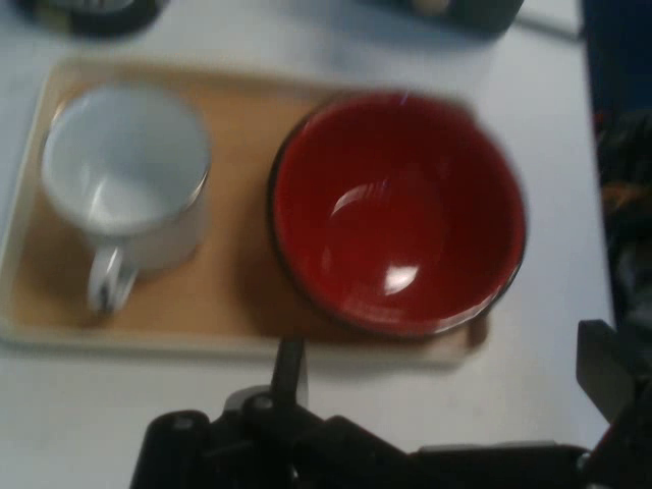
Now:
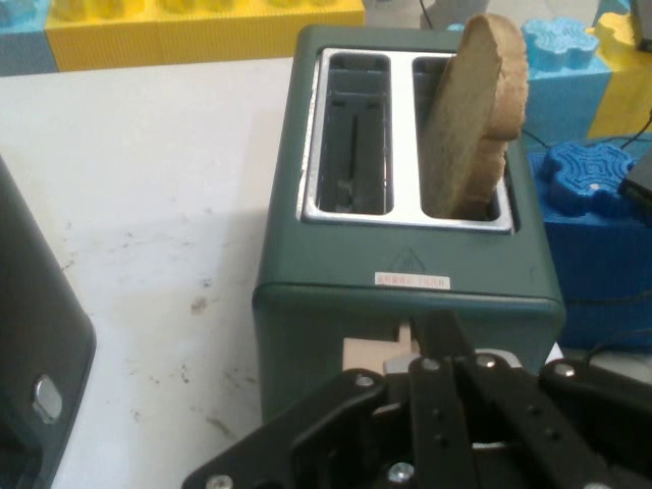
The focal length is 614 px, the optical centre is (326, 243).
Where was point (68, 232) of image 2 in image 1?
out of view
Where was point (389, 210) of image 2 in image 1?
out of view
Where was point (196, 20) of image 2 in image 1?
out of view
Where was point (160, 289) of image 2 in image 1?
out of view
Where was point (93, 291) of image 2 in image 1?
out of view
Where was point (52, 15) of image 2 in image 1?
out of view
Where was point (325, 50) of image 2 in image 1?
out of view
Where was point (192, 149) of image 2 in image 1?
out of view
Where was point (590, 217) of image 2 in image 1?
out of view
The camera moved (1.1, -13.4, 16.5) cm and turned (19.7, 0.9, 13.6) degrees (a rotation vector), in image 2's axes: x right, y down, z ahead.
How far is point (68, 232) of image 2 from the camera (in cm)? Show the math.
Match in image 1: out of view, so can't triangulate
Depth by eye ≈ 47.7 cm
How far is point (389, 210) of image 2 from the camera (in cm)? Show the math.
Match in image 1: out of view, so can't triangulate
Depth by eye ≈ 28.1 cm
